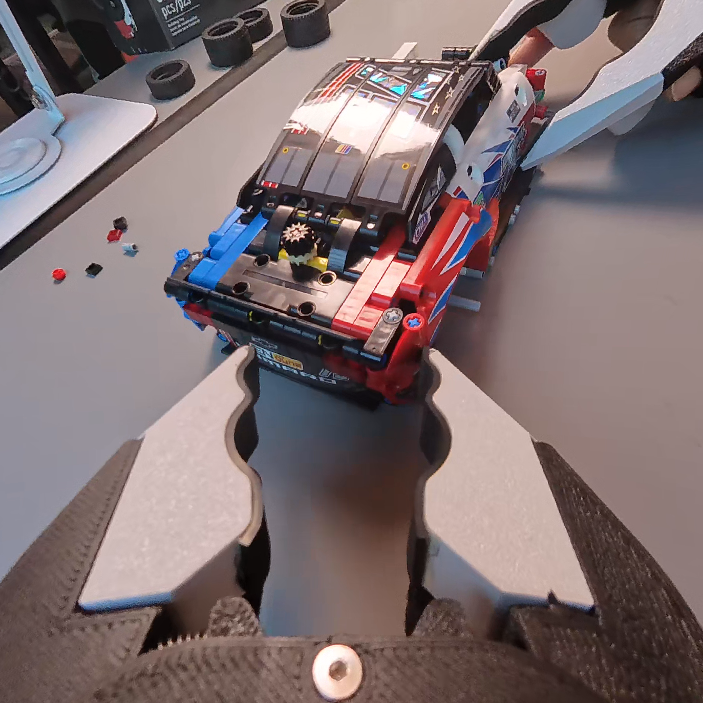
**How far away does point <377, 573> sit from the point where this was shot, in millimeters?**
The camera is 142mm from point <377, 573>.

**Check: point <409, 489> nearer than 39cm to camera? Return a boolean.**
true

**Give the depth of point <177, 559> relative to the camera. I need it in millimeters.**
I'd estimate 63mm.

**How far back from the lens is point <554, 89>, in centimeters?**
Depth: 30.0cm.

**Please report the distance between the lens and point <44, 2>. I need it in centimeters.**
It's roughly 166.1cm from the lens.

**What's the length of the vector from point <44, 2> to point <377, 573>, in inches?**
About 93.1in, straight-line.

